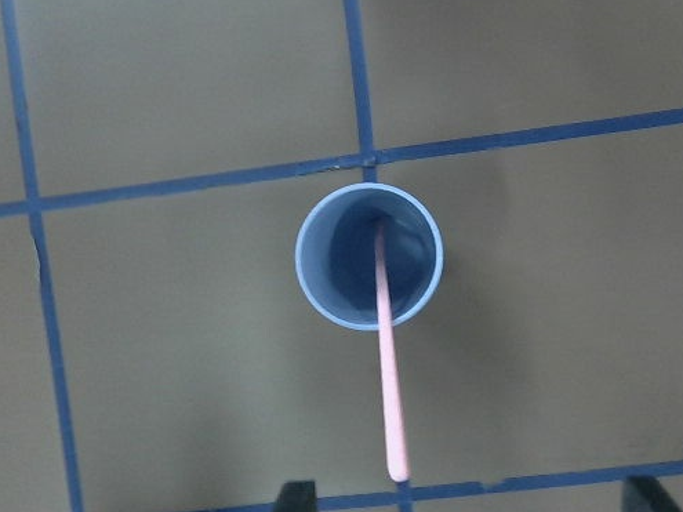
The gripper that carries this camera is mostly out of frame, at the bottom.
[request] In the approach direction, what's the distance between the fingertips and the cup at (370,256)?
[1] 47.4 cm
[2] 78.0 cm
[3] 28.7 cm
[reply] 3
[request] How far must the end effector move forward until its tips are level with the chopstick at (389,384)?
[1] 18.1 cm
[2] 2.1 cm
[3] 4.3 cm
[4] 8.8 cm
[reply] 1
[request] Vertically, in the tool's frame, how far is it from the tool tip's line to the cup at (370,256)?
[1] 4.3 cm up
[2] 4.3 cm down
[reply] 1
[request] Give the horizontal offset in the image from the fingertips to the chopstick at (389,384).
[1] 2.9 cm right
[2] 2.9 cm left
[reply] 2
